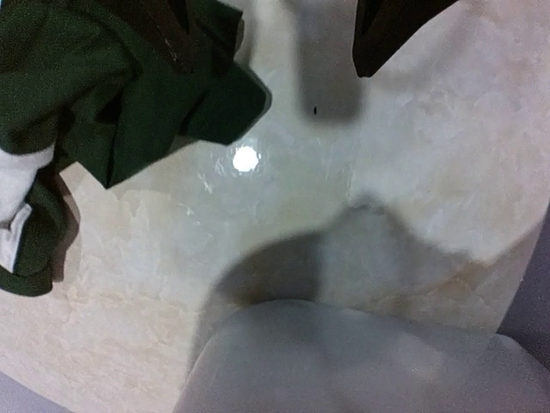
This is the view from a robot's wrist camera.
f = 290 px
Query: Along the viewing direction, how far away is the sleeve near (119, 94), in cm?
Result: 12.4 centimetres
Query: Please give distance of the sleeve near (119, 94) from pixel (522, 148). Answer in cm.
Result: 26.1 centimetres
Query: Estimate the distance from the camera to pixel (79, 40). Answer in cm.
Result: 10.7 centimetres
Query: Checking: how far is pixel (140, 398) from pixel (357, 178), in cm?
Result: 29.4 centimetres
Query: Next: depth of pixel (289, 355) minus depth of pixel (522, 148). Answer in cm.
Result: -3.3 centimetres
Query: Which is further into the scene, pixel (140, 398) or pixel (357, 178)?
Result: pixel (140, 398)
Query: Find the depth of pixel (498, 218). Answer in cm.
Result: 17.5 centimetres
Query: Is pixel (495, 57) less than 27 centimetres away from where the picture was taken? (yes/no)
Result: yes
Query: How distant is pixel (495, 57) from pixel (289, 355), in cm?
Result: 22.5 centimetres
